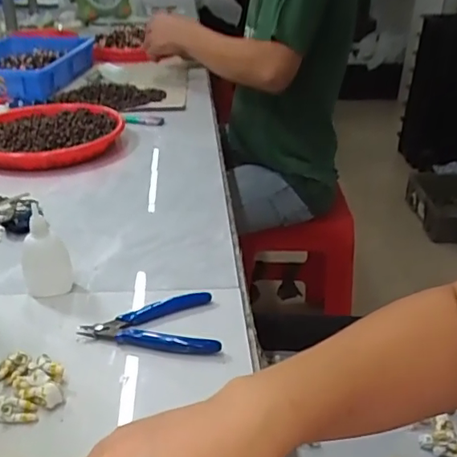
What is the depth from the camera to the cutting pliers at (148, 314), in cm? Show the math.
Edges: (77, 330), (211, 301)
True size across the line of sight ≈ 12.6 cm
Size in pixels = sqrt((211 - 77)^2 + (330 - 301)^2) = 137 px
Focal length ≈ 550 px
Depth = focal length * true size / size in pixels = 550 * 12.6 / 137 = 50.6 cm
